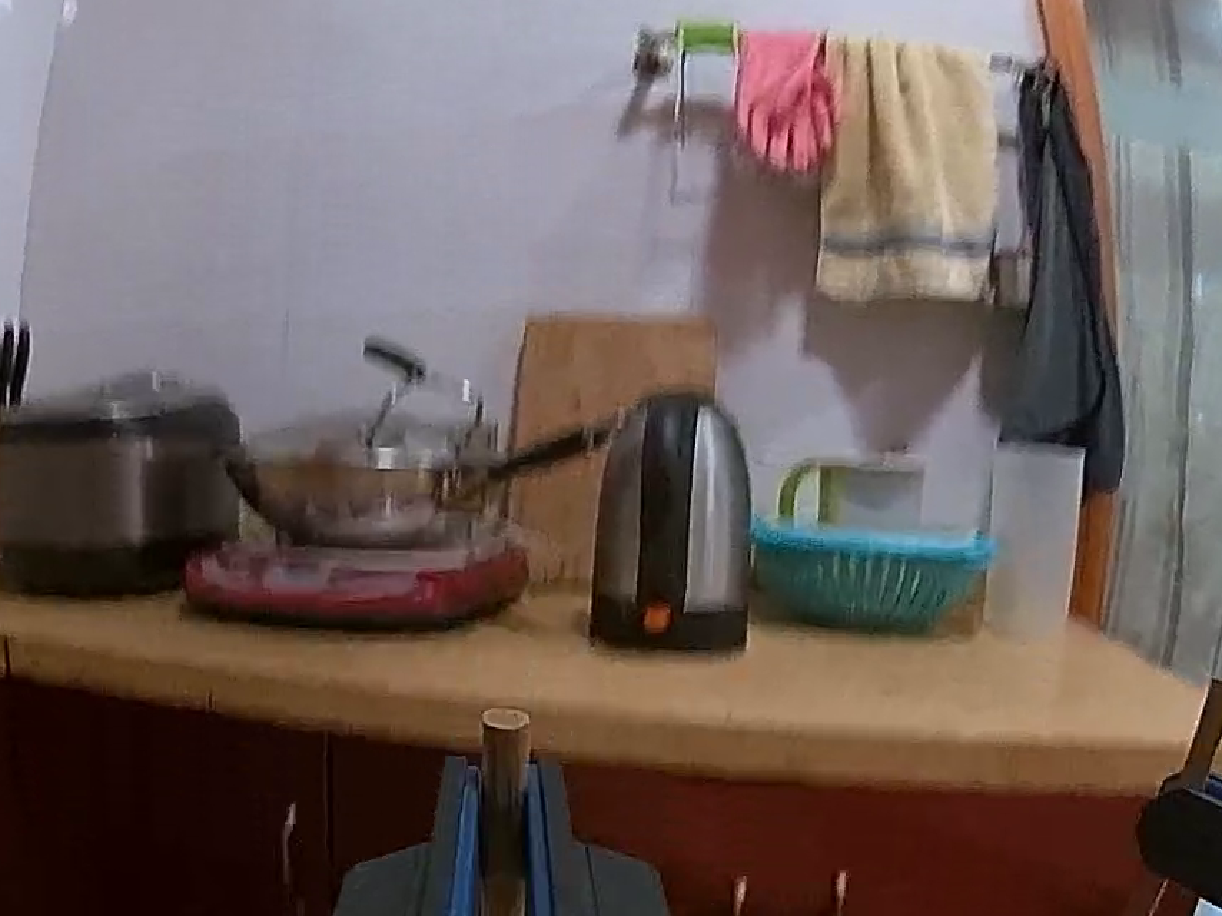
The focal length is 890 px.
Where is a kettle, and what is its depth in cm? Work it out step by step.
Pixel: (673, 494)
Endpoints: (667, 648), (676, 392)
Span in pixels = sqrt((676 - 667)^2 + (648 - 392)^2) = 256 px
True span ≈ 22.0 cm
Depth = focal length * true span / span in pixels = 890 * 22.0 / 256 = 76.5 cm
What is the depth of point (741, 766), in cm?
59.0
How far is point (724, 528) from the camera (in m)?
0.760
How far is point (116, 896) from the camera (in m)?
0.777
